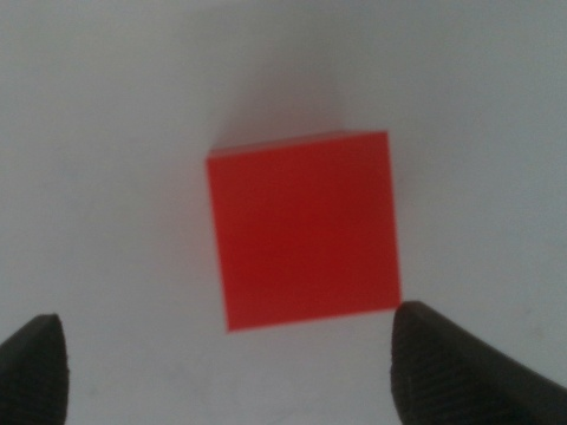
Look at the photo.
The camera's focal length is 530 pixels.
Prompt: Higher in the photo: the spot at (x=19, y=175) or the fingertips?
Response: the spot at (x=19, y=175)

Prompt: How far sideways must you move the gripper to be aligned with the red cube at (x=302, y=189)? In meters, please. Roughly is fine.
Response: 0.02 meters right

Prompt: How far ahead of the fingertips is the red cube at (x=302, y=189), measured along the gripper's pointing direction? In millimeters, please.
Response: 35 millimeters

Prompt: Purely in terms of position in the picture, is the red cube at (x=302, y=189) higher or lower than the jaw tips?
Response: higher

